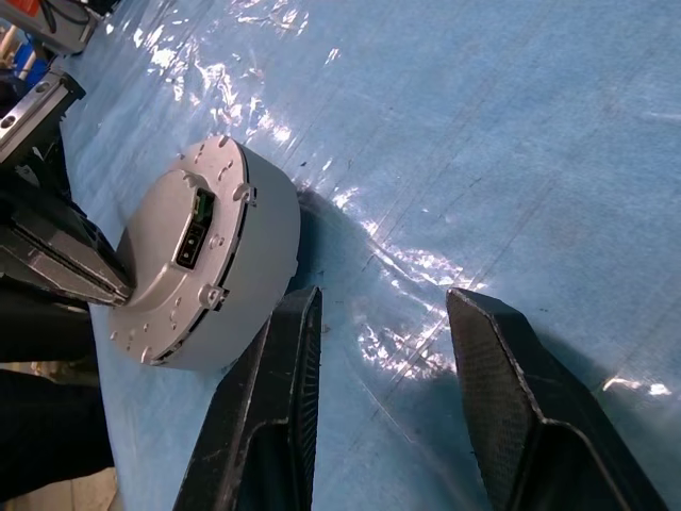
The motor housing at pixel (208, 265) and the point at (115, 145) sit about 334 mm from each other.
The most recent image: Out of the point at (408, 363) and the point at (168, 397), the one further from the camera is the point at (168, 397).
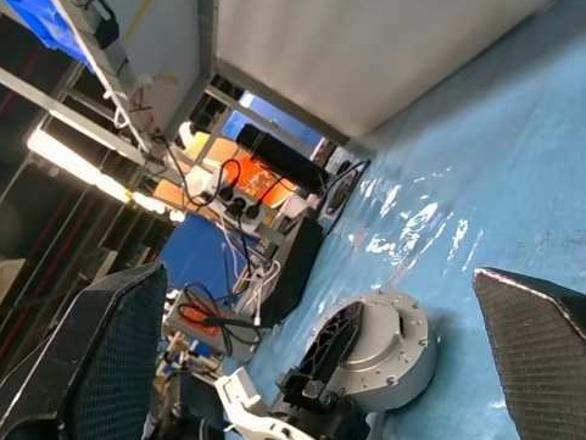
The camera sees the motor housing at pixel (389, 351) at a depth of 328 mm.
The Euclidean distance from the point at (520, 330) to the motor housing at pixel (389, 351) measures 251 mm.
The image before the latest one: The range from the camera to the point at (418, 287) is 131 mm.
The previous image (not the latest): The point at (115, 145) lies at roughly 400 mm from the camera.
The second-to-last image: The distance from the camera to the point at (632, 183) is 102 mm.
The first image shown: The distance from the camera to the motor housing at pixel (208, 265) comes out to 135 mm.
